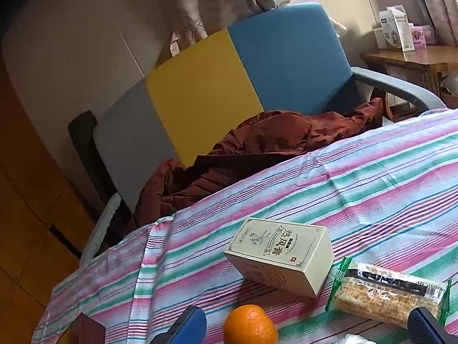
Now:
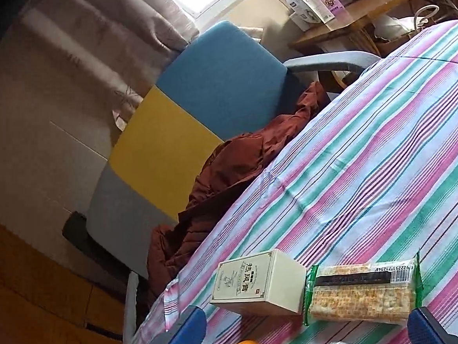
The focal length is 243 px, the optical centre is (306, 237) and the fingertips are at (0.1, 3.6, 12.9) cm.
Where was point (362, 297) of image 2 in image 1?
[396, 300]
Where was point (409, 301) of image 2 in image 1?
[437, 316]
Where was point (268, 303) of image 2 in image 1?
[302, 275]
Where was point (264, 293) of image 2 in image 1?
[302, 263]
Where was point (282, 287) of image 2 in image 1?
[316, 265]
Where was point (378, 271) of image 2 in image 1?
[415, 283]
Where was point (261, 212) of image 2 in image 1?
[296, 189]
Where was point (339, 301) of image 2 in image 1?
[372, 297]
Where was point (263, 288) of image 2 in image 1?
[301, 258]
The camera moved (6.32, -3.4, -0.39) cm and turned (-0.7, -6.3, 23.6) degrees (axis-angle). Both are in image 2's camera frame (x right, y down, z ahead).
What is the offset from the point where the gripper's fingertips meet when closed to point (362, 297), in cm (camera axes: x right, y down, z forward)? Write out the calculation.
Match in image 1: (396, 300)
Lens distortion: too large to triangulate
Depth by eye ≈ 17.8 cm
Right of the camera ≈ 4.3 cm
Down from the camera ≈ 4.6 cm
Offset = (right, down, depth) − fingertips = (4.3, 4.6, 17.8) − (0.1, 3.6, 12.9) = (4.2, 1.0, 4.9) cm
Between the fingers? no
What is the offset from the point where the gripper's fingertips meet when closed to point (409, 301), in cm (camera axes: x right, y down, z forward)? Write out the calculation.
Match in image 1: (437, 316)
Lens distortion: too large to triangulate
Depth by eye ≈ 15.4 cm
Right of the camera ≈ 7.2 cm
Down from the camera ≈ 4.5 cm
Offset = (right, down, depth) − fingertips = (7.2, 4.5, 15.4) − (0.1, 3.6, 12.9) = (7.1, 0.9, 2.5) cm
Between the fingers? no
